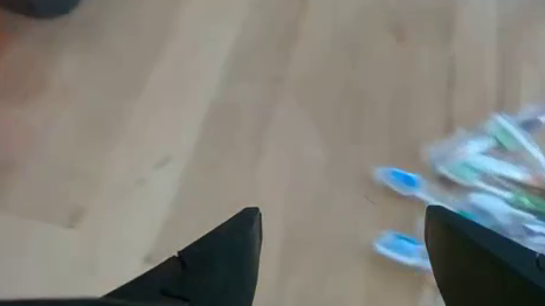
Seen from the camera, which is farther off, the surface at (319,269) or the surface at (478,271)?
It's the surface at (319,269).
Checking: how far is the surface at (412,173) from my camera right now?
0.284 meters, roughly.
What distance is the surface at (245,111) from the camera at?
The camera is 0.284 meters from the surface at (245,111).
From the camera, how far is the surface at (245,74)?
Approximately 0.296 meters.
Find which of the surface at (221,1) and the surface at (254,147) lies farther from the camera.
The surface at (221,1) is further.
